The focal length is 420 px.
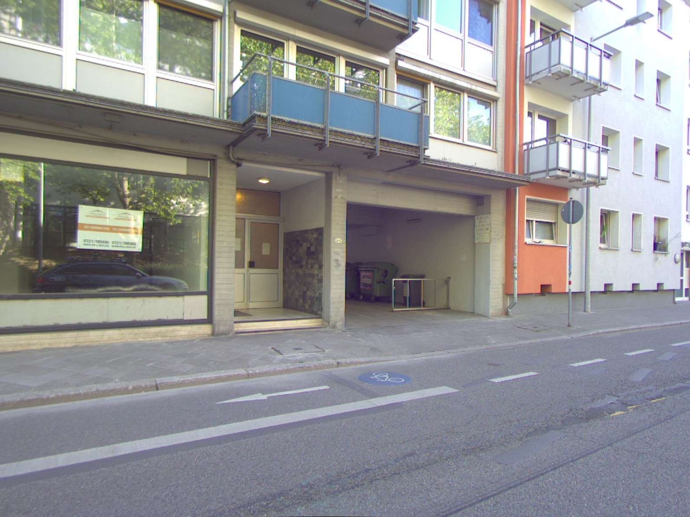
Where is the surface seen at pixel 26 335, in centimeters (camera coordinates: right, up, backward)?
(-507, -118, -656)

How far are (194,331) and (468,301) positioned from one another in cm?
832

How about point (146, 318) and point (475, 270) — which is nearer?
point (146, 318)

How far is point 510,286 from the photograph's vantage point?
1231 cm

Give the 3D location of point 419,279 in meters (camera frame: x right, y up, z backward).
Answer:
(2.27, -0.63, -13.18)

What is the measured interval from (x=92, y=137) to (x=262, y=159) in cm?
305

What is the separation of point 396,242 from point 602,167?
266 inches

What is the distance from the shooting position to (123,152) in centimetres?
727

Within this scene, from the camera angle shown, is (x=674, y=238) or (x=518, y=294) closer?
(x=518, y=294)

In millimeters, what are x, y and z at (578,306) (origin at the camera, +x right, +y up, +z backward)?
(7857, -1556, -14629)

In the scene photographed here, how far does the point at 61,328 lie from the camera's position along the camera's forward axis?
677 cm

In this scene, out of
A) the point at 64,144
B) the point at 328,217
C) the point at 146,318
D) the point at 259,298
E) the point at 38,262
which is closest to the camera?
the point at 64,144

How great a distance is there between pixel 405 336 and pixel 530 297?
21.2ft

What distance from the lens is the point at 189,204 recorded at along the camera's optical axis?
9170 mm

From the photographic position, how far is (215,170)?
8.10 metres

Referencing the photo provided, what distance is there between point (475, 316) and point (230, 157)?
7.62 meters

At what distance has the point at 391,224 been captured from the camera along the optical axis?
1614 cm

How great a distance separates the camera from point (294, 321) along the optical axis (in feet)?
30.5

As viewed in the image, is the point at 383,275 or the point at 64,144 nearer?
the point at 64,144

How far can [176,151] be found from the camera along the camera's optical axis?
7.72m

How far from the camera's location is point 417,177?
10.8 meters

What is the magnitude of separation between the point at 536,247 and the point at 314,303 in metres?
7.43

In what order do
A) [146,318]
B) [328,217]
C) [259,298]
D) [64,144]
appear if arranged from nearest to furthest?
[64,144] → [146,318] → [328,217] → [259,298]
